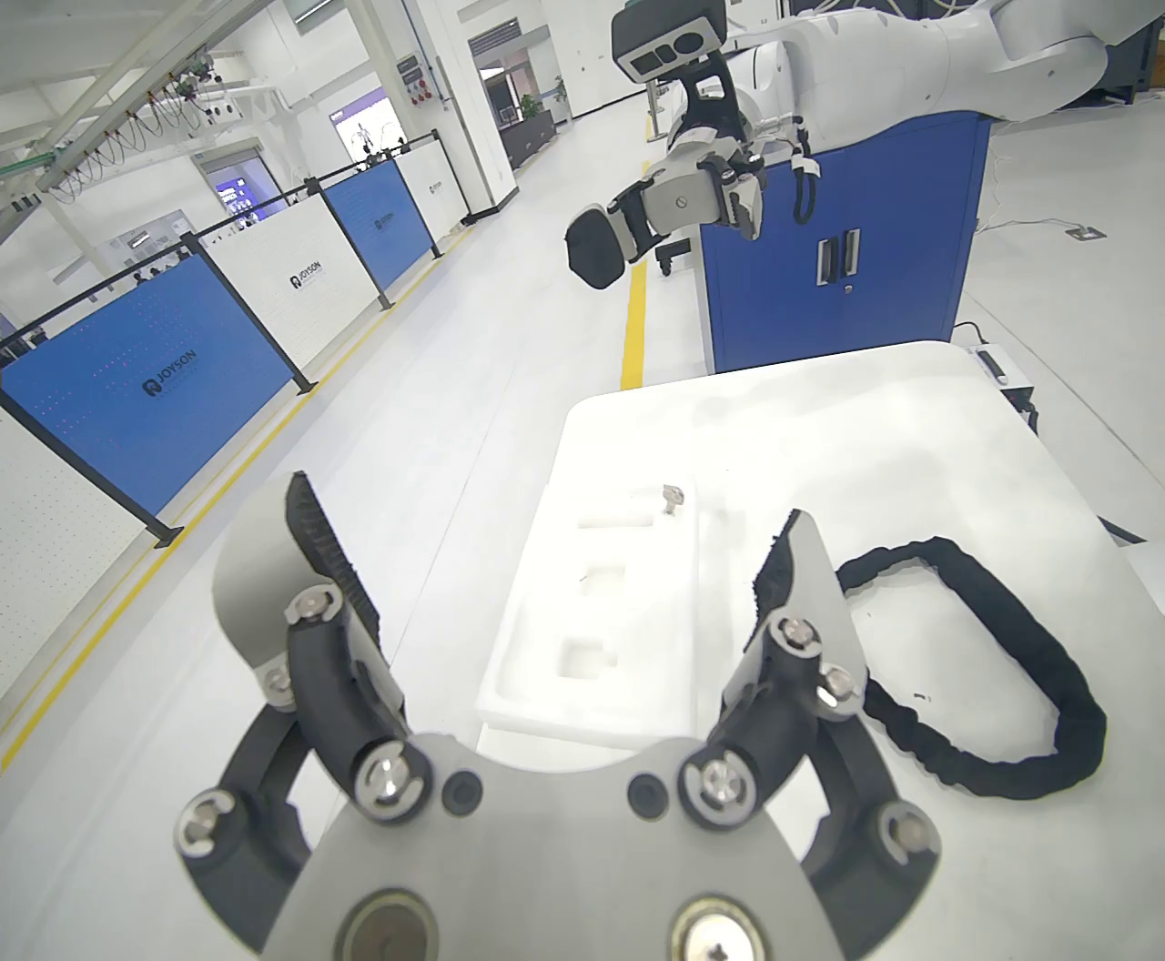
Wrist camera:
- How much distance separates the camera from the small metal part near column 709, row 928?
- About 4.4 cm from the camera.
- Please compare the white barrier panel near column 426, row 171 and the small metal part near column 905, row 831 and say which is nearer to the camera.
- The small metal part is nearer.
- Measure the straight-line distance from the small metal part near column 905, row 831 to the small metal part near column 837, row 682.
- That's roughly 2.3 cm.
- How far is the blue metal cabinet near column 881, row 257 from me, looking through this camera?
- I'd say 101.4 cm.
